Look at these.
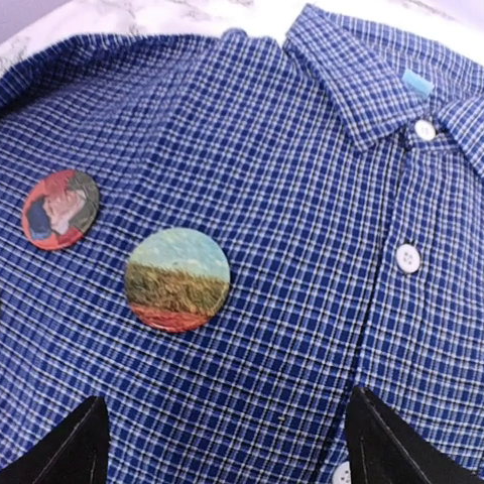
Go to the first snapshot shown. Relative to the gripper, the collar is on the right.
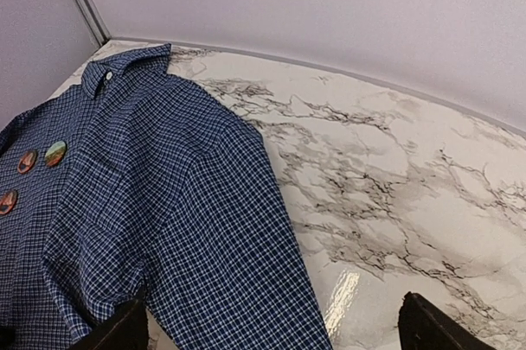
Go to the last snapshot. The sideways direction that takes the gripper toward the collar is left.
